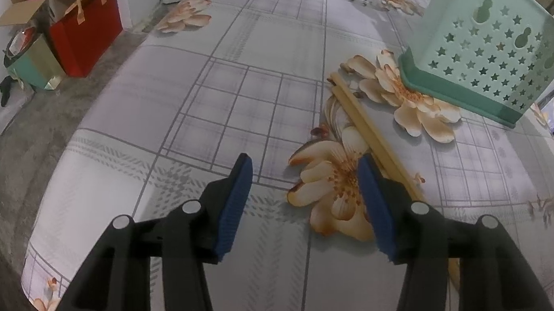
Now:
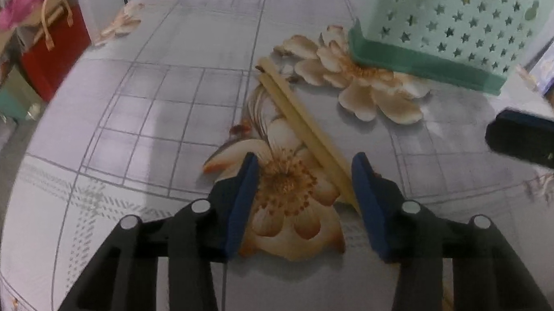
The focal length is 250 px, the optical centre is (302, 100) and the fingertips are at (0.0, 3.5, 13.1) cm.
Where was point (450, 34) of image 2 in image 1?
[483, 73]
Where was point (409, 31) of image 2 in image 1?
[452, 67]
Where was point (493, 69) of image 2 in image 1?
[513, 105]
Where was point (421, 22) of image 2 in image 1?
[462, 60]
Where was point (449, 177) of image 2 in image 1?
[472, 188]
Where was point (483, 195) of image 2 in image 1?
[495, 206]
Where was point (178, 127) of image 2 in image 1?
[264, 123]
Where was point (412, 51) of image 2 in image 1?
[452, 83]
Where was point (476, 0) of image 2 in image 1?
[508, 48]
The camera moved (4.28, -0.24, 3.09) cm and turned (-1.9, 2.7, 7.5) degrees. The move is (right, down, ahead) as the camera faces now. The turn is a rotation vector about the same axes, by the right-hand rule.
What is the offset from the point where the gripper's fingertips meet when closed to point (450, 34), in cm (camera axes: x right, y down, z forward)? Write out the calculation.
In image 1: (483, 73)
Lens distortion: too large to triangulate
Depth by eye: about 17.6 cm
Right of the camera: about 12.4 cm
Down from the camera: about -5.5 cm
From the fingertips = (right, down, depth) - fingertips = (12.4, -5.5, 17.6) - (0.0, 3.5, 13.1) = (12.4, -9.0, 4.5) cm
Between the fingers? no
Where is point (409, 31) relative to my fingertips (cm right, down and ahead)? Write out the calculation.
In image 1: (452, 67)
Lens distortion: too large to triangulate
Depth by eye: about 18.1 cm
Right of the camera: about 8.6 cm
Down from the camera: about -5.6 cm
From the fingertips = (right, down, depth) - fingertips = (8.6, -5.6, 18.1) - (0.0, 3.5, 13.1) = (8.6, -9.1, 5.0) cm
Between the fingers? no
